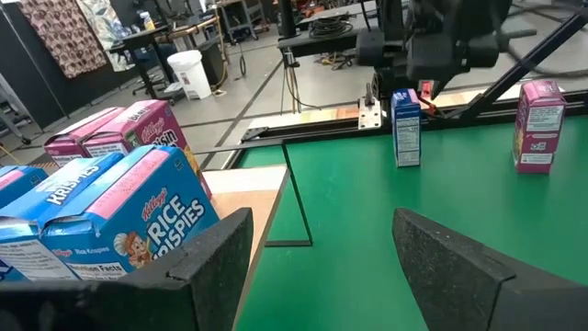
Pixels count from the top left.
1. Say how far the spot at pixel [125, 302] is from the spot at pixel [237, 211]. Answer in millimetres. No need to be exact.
Around 62 millimeters.
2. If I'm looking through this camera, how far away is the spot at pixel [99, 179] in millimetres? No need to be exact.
About 158 millimeters.
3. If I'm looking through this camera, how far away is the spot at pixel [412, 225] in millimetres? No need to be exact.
Looks like 90 millimeters.
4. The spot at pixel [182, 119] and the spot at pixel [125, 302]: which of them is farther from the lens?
The spot at pixel [182, 119], I'd say.
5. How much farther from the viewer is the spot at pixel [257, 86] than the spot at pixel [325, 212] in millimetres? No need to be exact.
Close to 3385 millimeters.
